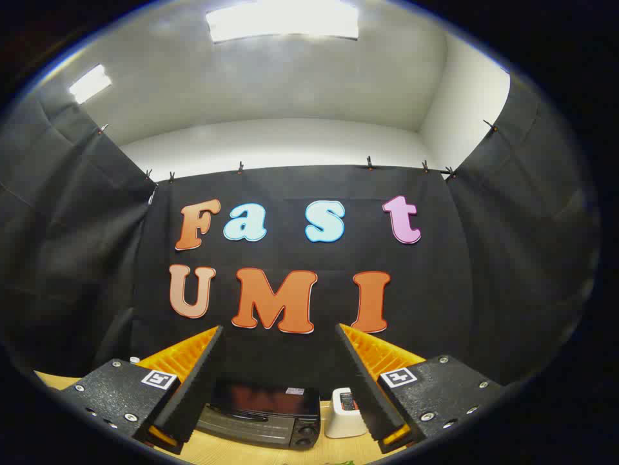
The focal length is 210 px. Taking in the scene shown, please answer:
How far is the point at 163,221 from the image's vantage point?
3.319 feet

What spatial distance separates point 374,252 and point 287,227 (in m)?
0.406

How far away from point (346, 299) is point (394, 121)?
8.346 ft

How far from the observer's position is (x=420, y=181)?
105.9cm

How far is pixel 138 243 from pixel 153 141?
91.19 inches

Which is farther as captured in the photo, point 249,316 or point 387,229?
point 387,229

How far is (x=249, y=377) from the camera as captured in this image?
642 millimetres

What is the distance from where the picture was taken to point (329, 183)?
1068 millimetres

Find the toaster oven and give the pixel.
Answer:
[263, 414]

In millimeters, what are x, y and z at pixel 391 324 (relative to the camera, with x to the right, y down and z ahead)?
(345, 413, 731)

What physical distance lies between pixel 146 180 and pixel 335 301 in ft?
4.647

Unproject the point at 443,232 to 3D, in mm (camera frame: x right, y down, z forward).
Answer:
(675, -10, 906)

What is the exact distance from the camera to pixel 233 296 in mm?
818

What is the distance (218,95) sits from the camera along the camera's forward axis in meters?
1.701

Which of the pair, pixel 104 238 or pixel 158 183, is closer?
pixel 104 238

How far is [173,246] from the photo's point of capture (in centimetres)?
94.4

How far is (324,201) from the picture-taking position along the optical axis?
39.86 inches

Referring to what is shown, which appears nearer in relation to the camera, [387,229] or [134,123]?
[387,229]
